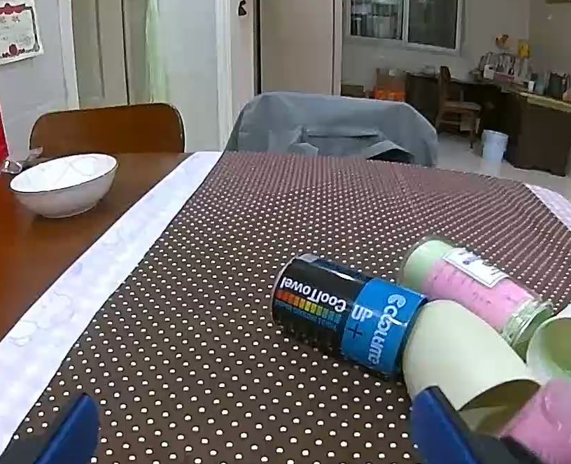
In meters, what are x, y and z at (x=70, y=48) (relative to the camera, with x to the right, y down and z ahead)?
(-0.779, -0.708, 1.364)

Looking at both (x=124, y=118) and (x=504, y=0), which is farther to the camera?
(x=504, y=0)

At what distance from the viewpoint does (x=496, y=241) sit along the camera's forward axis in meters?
0.535

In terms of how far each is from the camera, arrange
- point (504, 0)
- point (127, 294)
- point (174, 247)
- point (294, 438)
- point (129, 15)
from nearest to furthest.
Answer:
point (294, 438) < point (127, 294) < point (174, 247) < point (129, 15) < point (504, 0)

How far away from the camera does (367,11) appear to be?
454.5 centimetres

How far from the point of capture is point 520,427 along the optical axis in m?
0.176

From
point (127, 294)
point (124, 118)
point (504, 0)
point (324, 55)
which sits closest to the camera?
point (127, 294)

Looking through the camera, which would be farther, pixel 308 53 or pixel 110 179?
pixel 308 53

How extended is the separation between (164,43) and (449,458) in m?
2.501

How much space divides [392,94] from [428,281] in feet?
15.714

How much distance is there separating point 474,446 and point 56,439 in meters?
0.095

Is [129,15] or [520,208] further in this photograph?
[129,15]

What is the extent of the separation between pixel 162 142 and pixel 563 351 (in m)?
0.914

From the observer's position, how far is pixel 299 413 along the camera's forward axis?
0.276 m

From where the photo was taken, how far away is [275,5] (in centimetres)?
351.2

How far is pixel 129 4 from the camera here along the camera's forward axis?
203.7cm

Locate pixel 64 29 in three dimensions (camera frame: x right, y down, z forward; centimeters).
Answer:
(-78.0, -76.5, 129.8)

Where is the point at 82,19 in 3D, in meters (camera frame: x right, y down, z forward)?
(-1.082, -1.210, 1.996)

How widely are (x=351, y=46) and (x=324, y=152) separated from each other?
4.282 metres

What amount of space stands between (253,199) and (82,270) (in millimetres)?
270

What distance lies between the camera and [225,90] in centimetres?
237.3

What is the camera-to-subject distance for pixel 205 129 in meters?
2.474

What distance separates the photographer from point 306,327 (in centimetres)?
32.0
